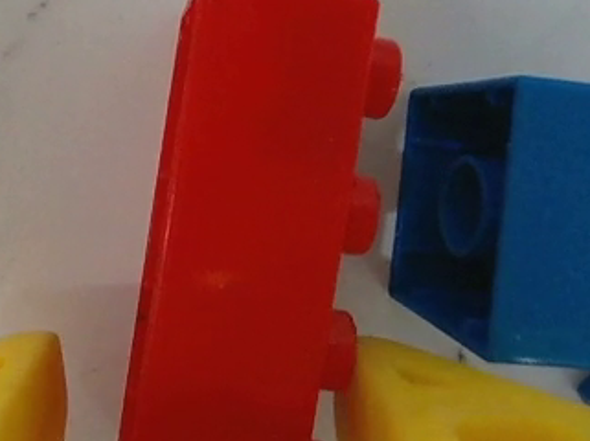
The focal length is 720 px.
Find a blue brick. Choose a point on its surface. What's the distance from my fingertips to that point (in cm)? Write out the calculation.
Where the fingertips would meet: at (201, 371), depth ≈ 9.5 cm
Blue brick: at (541, 182), depth ≈ 7.7 cm
Forward = object depth - fingertip depth = 7.7 - 9.5 = -1.8 cm
Right of the fingertips ≈ 3.6 cm
Down from the fingertips ≈ -2.6 cm
Total distance = √(forward² + right² + down²) = √((-1.8)² + 3.6² + (-2.6)²) = 4.8 cm
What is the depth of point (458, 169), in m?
0.09
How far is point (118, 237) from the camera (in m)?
0.10
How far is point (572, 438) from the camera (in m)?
0.07
